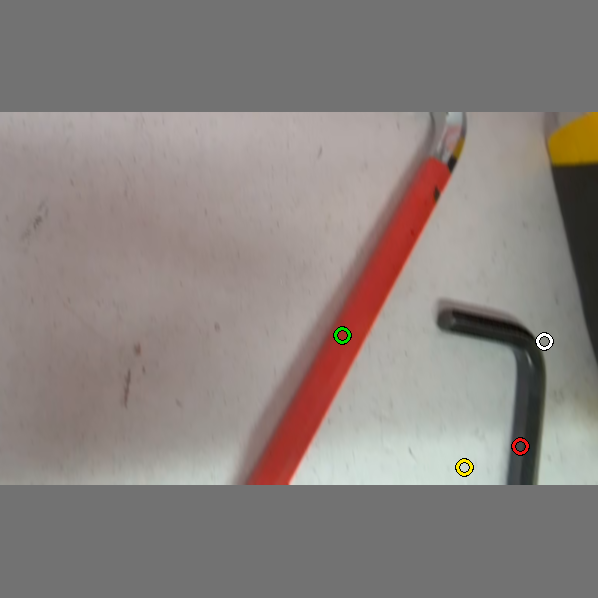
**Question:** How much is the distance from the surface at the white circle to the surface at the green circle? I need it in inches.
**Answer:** It comes to 3.5 inches.

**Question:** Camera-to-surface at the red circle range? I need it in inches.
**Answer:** 8.0 inches, roughly.

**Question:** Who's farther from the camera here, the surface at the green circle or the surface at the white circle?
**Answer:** It's the surface at the white circle.

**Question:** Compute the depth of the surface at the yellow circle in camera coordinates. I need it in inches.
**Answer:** 7.7 inches, roughly.

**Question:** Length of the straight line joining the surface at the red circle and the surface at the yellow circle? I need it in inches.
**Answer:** I get 0.9 inches.

